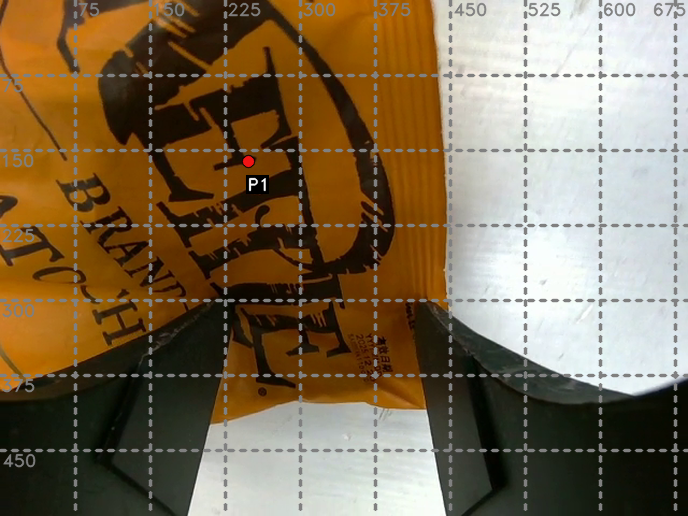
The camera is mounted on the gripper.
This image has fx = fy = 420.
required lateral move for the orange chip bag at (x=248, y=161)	left
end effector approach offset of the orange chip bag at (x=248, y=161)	2.1 cm
